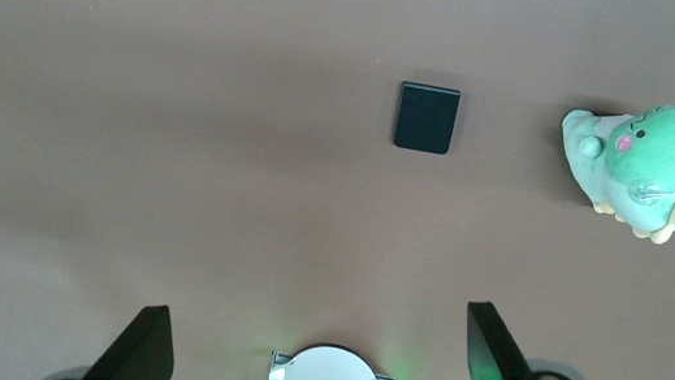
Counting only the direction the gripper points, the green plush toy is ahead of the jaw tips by 0.297 m.
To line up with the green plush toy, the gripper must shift right.
